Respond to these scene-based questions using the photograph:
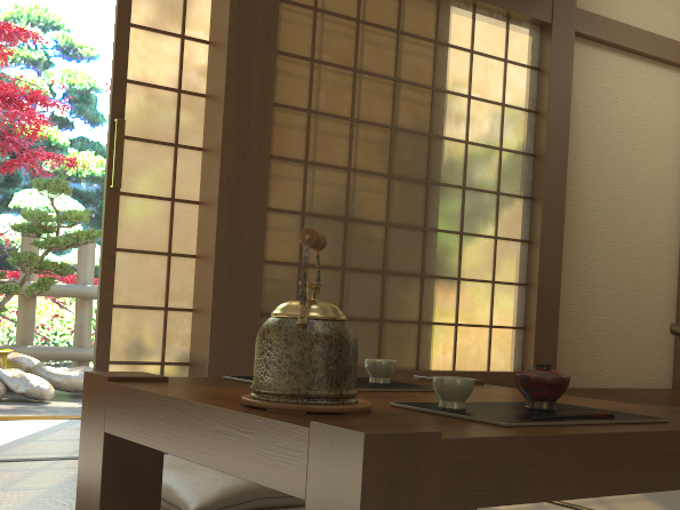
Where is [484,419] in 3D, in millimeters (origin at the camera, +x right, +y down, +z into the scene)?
(228, 260, 1587)

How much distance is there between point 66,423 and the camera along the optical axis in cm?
403

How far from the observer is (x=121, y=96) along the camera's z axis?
4555 millimetres

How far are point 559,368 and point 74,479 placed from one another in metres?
3.72

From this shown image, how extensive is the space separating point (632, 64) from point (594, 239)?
3.77 feet

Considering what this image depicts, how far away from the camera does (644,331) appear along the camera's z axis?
636 cm

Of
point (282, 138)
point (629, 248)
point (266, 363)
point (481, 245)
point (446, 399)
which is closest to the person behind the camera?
point (266, 363)

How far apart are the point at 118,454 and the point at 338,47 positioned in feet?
11.2

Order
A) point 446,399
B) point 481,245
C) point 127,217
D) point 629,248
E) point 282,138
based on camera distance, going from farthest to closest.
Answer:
point 629,248 > point 481,245 > point 282,138 > point 127,217 > point 446,399

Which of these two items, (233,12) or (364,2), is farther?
(364,2)

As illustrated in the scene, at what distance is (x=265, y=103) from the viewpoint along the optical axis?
4.75 m

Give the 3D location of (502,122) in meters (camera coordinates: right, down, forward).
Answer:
(0.91, -0.74, 5.70)

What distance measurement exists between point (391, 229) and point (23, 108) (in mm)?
4030

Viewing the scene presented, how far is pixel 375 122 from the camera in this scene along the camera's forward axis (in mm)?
5204

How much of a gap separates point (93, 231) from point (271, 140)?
1953 millimetres

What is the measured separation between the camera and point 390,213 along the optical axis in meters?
5.26

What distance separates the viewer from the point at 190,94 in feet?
15.6

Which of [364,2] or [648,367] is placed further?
[648,367]

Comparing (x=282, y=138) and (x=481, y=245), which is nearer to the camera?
(x=282, y=138)

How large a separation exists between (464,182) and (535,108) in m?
0.71

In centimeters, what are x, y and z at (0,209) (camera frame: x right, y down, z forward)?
(-340, -45, 1037)

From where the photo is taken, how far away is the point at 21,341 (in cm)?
687

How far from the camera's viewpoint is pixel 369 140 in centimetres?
519
